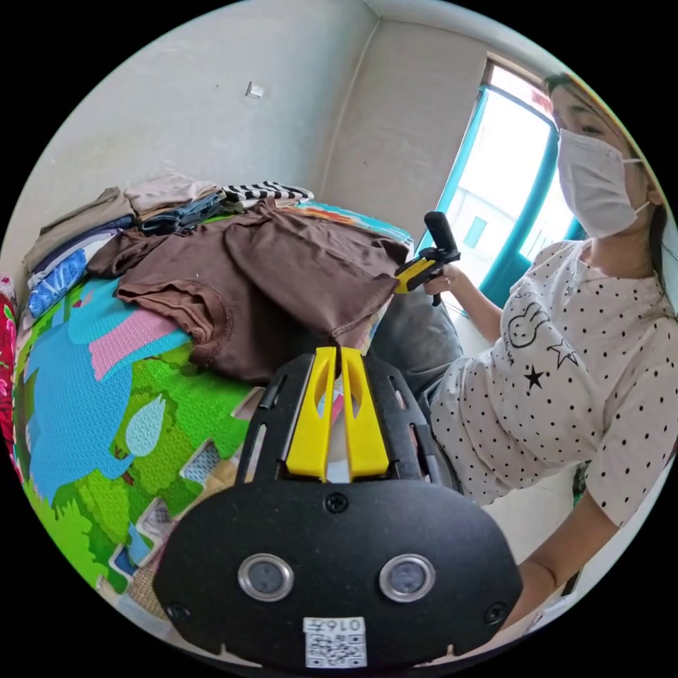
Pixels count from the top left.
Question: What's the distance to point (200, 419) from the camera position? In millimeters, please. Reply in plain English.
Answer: Point (200, 419) has a depth from the camera of 198 mm.

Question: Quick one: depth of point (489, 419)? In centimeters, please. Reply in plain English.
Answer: The camera sees point (489, 419) at a depth of 32.9 cm.

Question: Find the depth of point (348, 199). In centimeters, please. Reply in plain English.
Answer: Along the camera's viewing axis, point (348, 199) is 199.6 cm out.

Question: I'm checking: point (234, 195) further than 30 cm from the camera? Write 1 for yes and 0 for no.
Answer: 1

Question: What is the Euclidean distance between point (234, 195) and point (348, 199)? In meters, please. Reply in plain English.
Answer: The vector from point (234, 195) to point (348, 199) has a length of 1.742 m.

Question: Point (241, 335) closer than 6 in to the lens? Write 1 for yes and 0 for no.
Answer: 0

